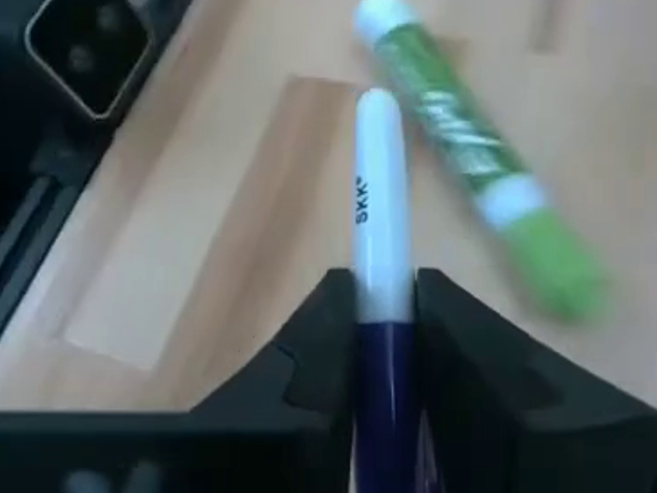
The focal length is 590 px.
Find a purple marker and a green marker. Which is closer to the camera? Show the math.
Purple marker: at (385, 273), depth: about 9.7 cm
Green marker: at (553, 259), depth: about 14.6 cm
Comparison: 9.7 < 14.6
Closer to the camera: purple marker
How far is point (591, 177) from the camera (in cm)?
17.0
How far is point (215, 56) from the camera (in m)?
0.218
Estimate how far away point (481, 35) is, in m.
0.202
